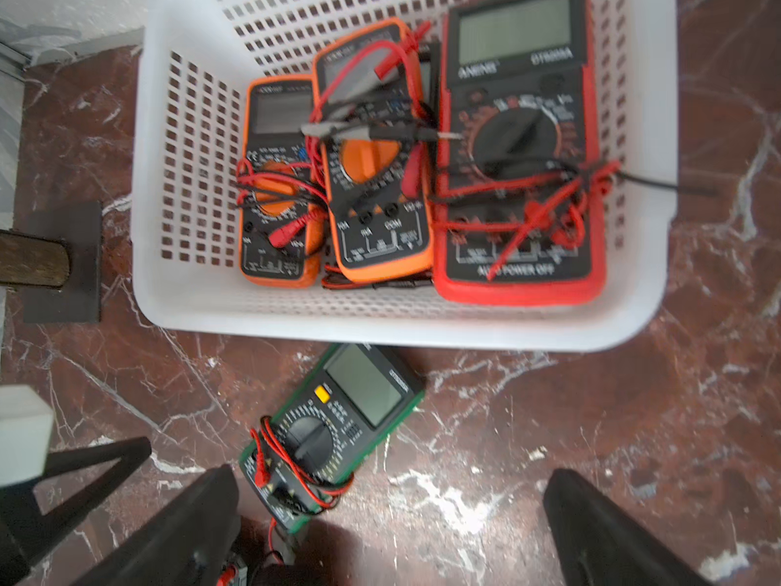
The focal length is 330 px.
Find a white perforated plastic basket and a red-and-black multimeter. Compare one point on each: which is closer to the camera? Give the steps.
White perforated plastic basket: pixel (217, 42), depth ≈ 29.5 cm
Red-and-black multimeter: pixel (518, 85), depth ≈ 19.1 cm
Compare the depths: 19.1 < 29.5
Closer: red-and-black multimeter
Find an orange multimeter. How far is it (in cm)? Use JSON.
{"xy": [276, 206], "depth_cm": 29.2}
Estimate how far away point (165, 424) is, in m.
0.38
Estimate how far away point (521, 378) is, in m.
0.28
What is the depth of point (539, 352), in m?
0.27
